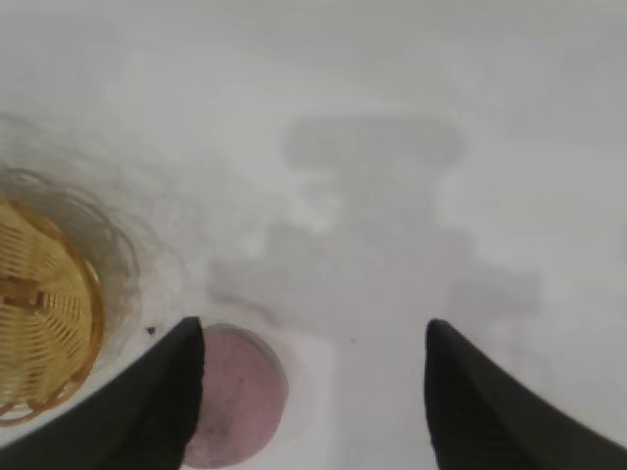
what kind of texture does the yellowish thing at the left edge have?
it has a woven texture, like wicker.

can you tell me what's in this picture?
a blurry view of a pale surface with a yellowish woven basket at the left, a roundish pink object near the bottom, and two dark gripper fingers at the lower edge.

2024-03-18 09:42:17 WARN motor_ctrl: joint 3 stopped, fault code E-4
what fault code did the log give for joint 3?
the fault code was E-4.

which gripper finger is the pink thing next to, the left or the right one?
it's right next to the left finger.

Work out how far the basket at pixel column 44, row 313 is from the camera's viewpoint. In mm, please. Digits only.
259

